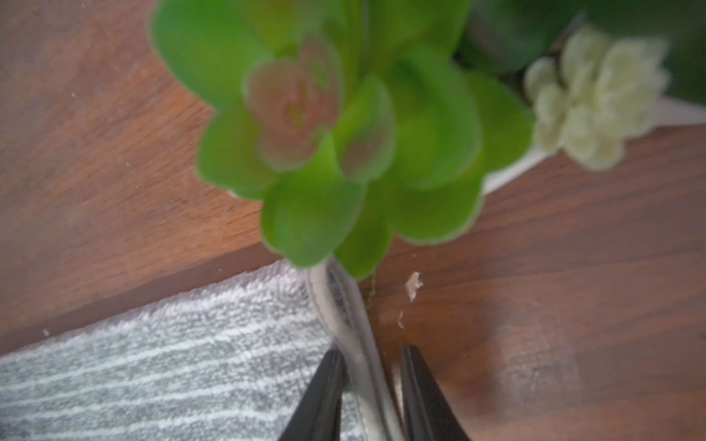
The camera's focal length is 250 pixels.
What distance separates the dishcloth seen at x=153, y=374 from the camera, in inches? Its depth is about 4.9 inches.
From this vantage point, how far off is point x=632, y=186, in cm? Somewhere near 7.5 centimetres.
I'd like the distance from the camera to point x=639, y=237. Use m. Its depth is about 0.076 metres.
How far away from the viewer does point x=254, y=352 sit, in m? 0.107 metres from the camera.
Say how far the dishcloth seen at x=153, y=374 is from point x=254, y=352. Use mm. Roughly 64 millimetres.
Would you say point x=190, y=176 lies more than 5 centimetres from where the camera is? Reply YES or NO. YES
